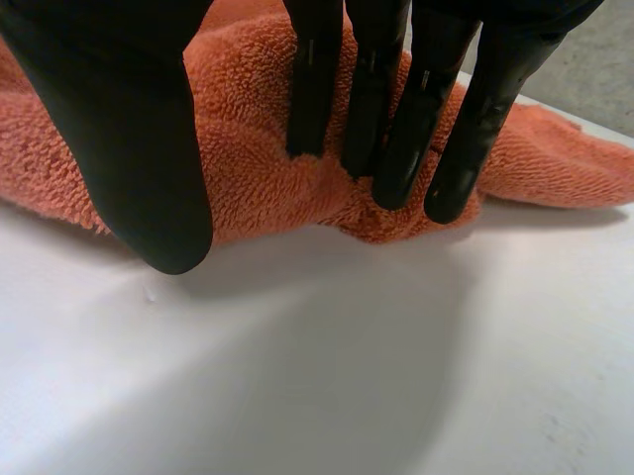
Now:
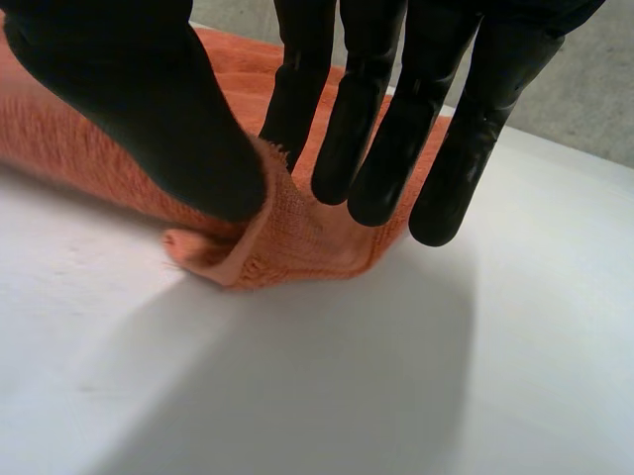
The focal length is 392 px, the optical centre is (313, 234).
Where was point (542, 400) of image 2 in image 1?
out of view
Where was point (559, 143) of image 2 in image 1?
out of view
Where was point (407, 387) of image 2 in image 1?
out of view
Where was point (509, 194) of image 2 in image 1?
out of view
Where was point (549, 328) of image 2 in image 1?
out of view
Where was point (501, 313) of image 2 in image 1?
out of view
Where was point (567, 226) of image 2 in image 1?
out of view
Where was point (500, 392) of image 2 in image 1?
out of view
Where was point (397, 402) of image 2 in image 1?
out of view
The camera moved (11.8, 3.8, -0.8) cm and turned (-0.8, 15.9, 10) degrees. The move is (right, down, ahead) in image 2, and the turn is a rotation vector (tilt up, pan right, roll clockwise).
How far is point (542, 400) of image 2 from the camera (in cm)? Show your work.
In image 1: out of view, so can't triangulate
Estimated depth: about 15.8 cm
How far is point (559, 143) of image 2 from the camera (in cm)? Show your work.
In image 1: out of view, so can't triangulate
Estimated depth: about 54.6 cm
